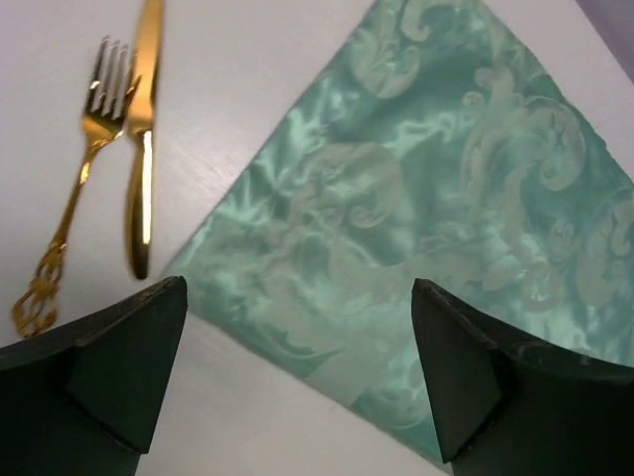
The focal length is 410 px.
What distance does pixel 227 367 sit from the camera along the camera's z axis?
314 mm

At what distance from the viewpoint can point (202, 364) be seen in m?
0.307

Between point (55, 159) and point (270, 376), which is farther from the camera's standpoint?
point (270, 376)

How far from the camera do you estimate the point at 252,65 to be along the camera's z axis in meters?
0.317

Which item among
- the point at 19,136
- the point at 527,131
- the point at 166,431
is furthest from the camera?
the point at 527,131

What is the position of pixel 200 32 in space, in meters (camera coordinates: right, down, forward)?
(-0.087, -0.153, 0.303)

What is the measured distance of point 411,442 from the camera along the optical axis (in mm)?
368

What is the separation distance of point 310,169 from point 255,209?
56mm

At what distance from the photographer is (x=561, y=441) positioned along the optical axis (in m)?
0.062

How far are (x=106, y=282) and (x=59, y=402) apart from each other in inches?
9.04

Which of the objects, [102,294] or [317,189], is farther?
[317,189]

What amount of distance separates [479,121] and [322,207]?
185 millimetres

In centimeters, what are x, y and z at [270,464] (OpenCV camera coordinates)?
(-3.8, 18.4, 32.8)

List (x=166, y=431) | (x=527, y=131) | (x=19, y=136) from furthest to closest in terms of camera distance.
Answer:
(x=527, y=131) → (x=166, y=431) → (x=19, y=136)

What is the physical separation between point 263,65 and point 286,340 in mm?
217

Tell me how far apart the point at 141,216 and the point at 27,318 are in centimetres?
9.9

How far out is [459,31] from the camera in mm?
384

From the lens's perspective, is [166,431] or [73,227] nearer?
[73,227]

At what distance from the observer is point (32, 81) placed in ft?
0.872

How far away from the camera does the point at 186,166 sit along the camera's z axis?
0.301m

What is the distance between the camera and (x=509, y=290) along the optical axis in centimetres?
40.8

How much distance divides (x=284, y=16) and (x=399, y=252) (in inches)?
8.53

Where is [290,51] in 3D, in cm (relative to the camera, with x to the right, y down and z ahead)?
(-2.1, -15.0, 32.8)
